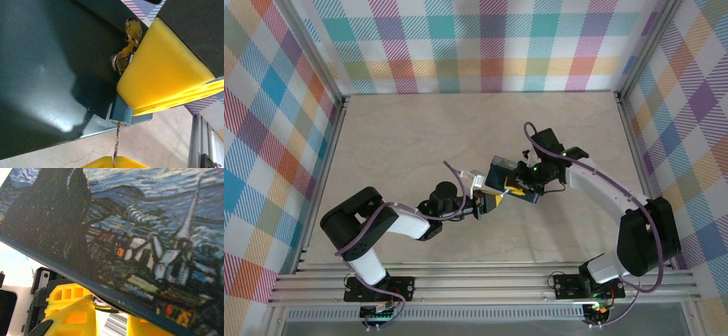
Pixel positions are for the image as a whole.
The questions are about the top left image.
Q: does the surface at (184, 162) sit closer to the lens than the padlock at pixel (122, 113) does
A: no
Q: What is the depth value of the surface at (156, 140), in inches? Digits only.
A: 13.3
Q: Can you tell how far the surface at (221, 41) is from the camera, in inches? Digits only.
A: 2.6
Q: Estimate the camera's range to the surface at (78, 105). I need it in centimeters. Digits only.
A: 8.9
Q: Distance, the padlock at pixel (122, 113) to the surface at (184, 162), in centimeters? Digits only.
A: 33.0
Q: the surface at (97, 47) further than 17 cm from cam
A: no
